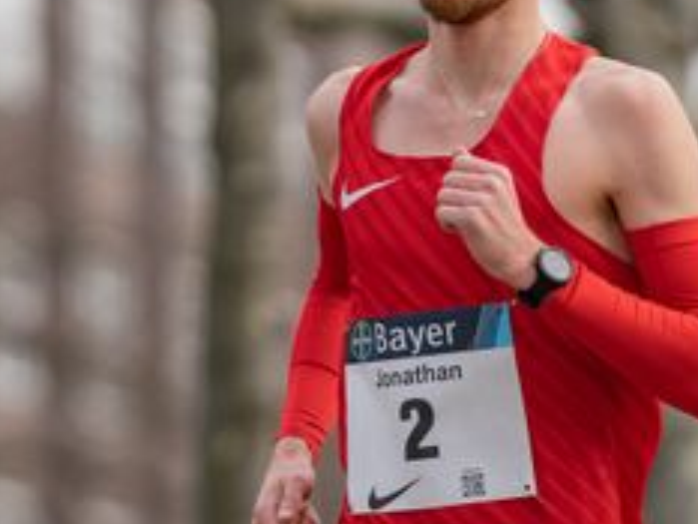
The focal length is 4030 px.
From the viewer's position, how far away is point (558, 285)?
18.3 feet

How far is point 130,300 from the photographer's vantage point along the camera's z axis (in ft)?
203

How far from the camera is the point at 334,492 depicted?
44481mm

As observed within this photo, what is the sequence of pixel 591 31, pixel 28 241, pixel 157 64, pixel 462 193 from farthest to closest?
pixel 157 64 > pixel 28 241 > pixel 591 31 > pixel 462 193

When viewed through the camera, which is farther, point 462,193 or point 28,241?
point 28,241

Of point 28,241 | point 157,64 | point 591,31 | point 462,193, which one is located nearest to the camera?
point 462,193

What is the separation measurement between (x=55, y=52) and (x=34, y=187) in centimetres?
659

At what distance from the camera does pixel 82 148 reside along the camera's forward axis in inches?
2399

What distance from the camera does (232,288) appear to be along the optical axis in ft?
51.0

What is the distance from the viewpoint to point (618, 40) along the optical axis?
15400 millimetres

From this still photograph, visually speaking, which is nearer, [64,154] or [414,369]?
[414,369]

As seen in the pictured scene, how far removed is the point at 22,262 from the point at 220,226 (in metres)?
32.3

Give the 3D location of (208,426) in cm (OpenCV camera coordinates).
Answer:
(-54, 63, 1539)

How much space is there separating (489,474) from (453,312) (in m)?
0.24

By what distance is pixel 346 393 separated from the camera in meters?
6.03

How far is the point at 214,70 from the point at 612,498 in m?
10.1

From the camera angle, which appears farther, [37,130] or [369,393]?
[37,130]

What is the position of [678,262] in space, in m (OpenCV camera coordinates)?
(0.47, 0.00, 5.79)

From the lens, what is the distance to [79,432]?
51.6m

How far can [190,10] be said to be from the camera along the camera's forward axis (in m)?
66.1

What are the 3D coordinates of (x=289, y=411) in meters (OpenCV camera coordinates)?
(-0.09, 0.23, 6.21)

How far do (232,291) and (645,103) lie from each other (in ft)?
32.0

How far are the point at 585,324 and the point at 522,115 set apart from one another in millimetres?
401
